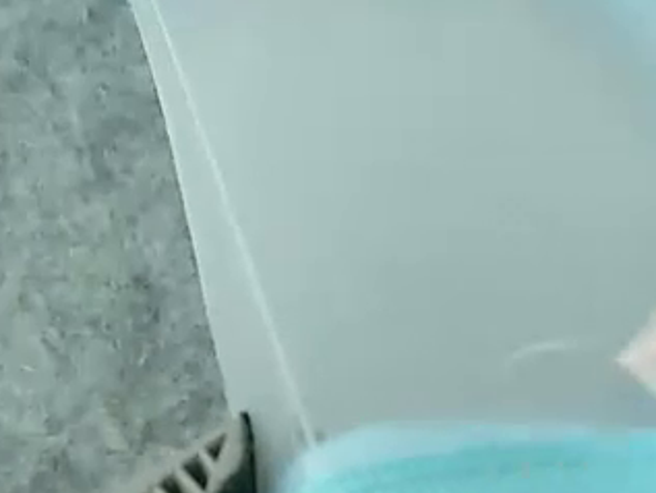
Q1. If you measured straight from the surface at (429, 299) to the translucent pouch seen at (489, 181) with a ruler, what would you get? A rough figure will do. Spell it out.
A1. four centimetres

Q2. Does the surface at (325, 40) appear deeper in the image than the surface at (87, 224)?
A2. yes

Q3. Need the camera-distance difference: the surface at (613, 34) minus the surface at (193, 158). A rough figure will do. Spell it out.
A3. four centimetres

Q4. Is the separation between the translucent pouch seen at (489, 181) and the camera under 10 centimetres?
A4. no

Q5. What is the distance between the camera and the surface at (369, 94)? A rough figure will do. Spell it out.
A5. twenty-two centimetres

